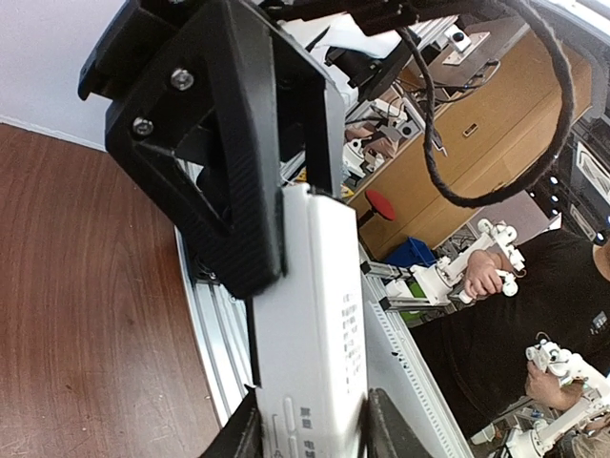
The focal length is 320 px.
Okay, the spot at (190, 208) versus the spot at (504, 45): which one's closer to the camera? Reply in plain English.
Of the spot at (190, 208) and the spot at (504, 45), the camera is closer to the spot at (190, 208).
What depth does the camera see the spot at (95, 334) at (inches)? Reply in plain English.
The spot at (95, 334) is at a depth of 11.3 inches.
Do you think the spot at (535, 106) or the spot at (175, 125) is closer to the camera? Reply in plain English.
Between the spot at (535, 106) and the spot at (175, 125), the one that comes first in depth is the spot at (175, 125).
